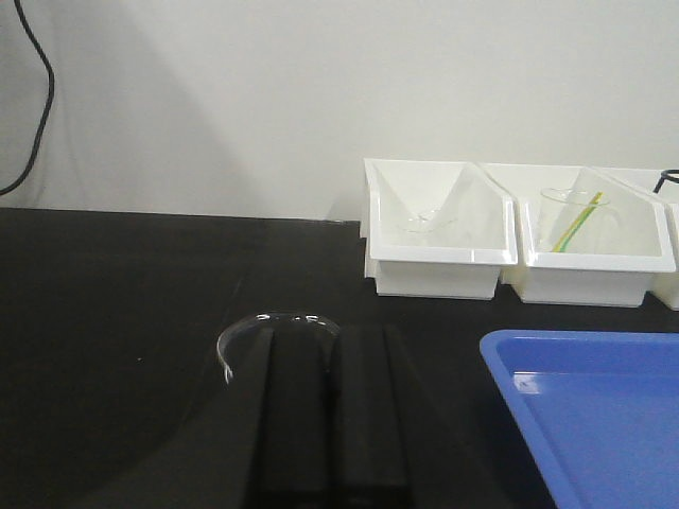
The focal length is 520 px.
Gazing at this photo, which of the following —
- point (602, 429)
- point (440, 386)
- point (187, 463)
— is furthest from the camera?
point (440, 386)

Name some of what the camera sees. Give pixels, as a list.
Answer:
- black cable [51,85]

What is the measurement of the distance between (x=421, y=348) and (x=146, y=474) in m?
0.443

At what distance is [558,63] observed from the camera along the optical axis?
749 millimetres

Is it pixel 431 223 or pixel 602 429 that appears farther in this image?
pixel 431 223

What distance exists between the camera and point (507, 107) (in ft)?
2.527

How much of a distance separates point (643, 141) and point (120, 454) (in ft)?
2.604

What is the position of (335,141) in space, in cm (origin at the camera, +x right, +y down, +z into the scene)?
(1.4, -13.8, 79.3)

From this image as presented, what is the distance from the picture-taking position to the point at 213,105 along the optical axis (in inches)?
30.76

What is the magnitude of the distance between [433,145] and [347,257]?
9.26 inches

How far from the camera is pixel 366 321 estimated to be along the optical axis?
0.531 meters

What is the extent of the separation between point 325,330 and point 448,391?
116 mm

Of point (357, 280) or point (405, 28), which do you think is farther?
point (405, 28)

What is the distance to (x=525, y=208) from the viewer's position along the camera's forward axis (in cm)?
56.4

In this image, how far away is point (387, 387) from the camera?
3.51 inches

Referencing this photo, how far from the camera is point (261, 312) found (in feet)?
1.787

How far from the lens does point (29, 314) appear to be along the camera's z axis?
53.0cm

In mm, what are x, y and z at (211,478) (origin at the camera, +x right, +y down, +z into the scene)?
(-14, 30, 65)
